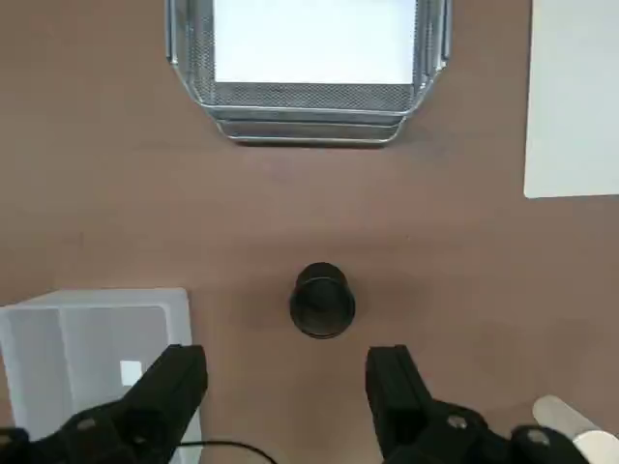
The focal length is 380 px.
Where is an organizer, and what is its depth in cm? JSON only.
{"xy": [309, 106], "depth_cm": 40.5}
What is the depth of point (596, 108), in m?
0.55
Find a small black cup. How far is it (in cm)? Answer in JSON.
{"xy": [323, 302], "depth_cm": 50.2}
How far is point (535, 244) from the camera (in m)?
0.58
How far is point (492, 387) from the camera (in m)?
0.62
